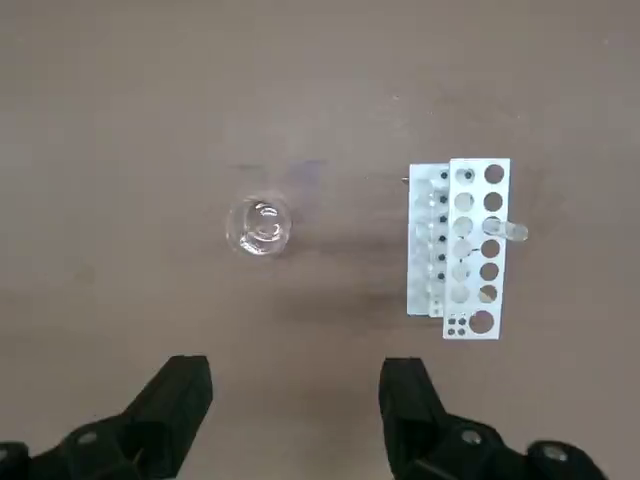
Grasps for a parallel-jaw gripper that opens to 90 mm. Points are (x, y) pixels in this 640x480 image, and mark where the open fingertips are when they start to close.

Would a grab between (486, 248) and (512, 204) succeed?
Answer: Yes

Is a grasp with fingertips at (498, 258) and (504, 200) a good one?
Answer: Yes

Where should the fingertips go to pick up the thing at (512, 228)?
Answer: [[511, 202], [515, 253]]

